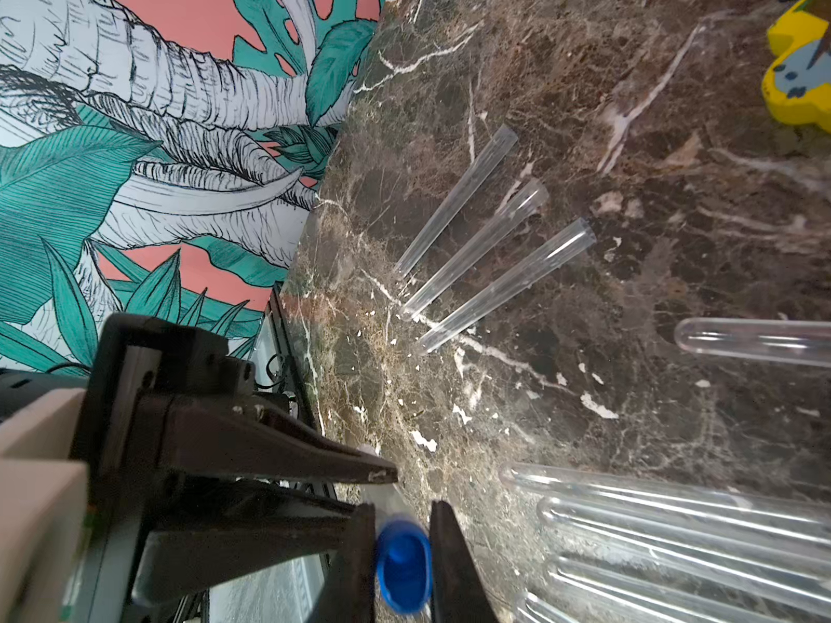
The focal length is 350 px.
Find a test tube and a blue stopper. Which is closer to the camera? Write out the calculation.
Test tube: pixel (504, 139), depth: about 25.3 cm
Blue stopper: pixel (403, 543), depth: about 8.8 cm
Depths: 8.8 < 25.3
Closer: blue stopper
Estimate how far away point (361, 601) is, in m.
0.06
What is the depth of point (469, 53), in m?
0.32
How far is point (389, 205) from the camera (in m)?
0.39
